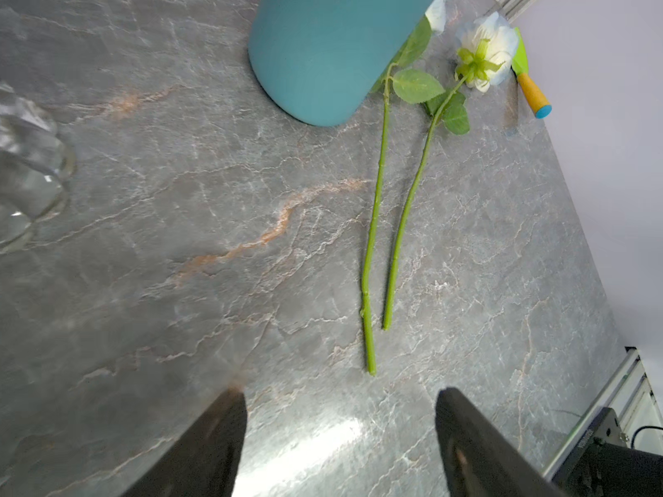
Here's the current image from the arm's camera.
Describe the move, relative to the hand, that would put the fingertips at the teal vase at pixel (323, 47). Tell me briefly.
Answer: Go 0.8cm to the left, 11.3cm up and 14.9cm forward.
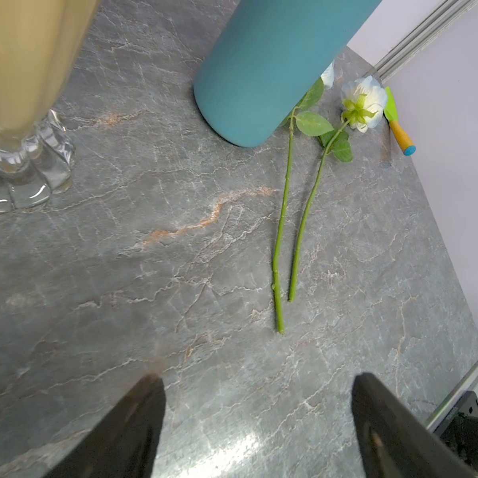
Describe the move, relative to the hand, that would put the fingertips at the teal vase at pixel (279, 44). Tell me briefly.
Answer: Go 2.0cm to the right, 11.9cm up and 19.4cm forward.
